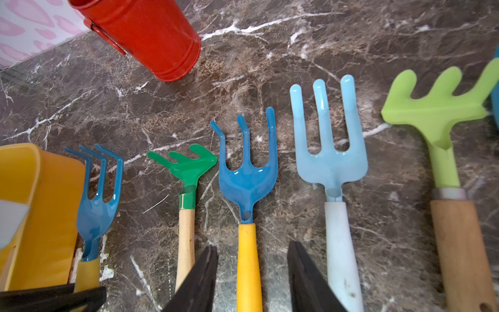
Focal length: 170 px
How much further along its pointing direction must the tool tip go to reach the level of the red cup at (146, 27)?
7.1 in forward.
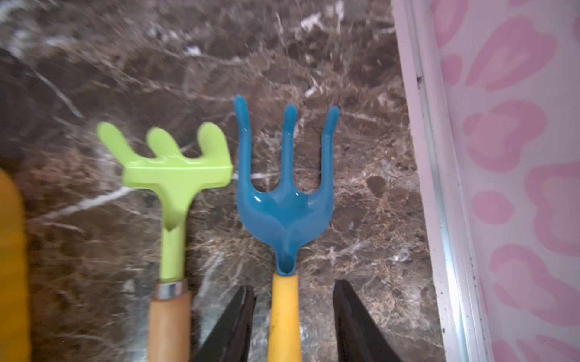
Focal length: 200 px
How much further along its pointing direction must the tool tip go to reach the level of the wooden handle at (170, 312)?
0.6 in forward.
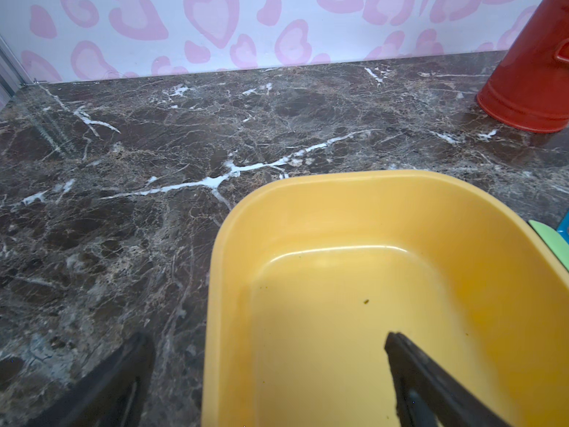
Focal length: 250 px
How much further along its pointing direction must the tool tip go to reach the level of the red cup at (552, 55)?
7.8 in forward.
